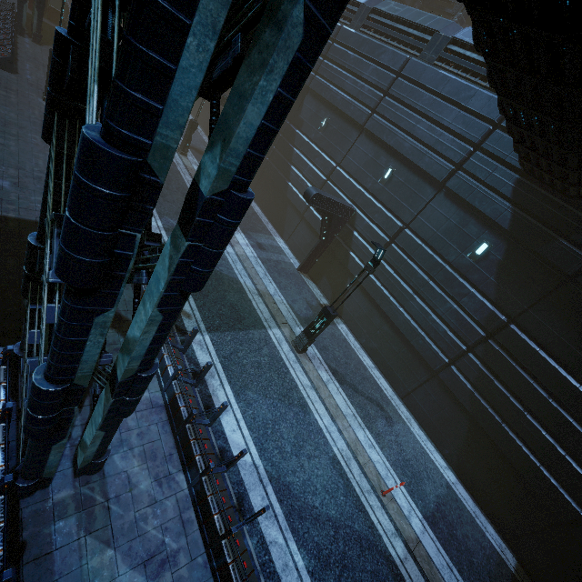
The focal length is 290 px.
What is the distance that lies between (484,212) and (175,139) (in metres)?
13.3

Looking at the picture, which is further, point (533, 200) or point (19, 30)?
point (19, 30)

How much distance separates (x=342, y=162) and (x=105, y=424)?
55.6ft

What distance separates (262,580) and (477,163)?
15.5m

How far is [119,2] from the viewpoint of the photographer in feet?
7.34

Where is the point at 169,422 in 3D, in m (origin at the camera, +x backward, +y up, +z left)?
(-7.48, -3.38, 3.12)

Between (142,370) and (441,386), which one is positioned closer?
(142,370)

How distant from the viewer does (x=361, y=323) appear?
52.1 feet

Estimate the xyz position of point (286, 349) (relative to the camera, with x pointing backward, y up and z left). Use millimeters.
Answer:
(-12148, -2449, 171)

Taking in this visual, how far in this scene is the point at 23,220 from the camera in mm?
9445

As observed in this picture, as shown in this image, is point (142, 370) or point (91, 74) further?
point (142, 370)

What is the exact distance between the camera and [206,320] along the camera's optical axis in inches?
425

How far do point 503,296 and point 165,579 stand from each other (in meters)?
13.4

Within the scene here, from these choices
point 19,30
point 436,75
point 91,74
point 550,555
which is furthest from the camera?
point 19,30

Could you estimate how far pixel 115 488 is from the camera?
236 inches

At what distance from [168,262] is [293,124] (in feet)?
68.8

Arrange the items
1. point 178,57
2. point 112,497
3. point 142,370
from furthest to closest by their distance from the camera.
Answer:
point 112,497, point 142,370, point 178,57

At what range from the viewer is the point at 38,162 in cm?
1191

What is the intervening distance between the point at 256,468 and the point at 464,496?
946 cm

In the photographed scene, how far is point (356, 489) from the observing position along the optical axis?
9.17 m

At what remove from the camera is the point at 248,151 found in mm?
2463

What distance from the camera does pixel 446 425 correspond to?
41.8 ft

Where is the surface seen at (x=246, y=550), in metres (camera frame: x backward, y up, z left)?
(-6.16, -5.50, 0.93)
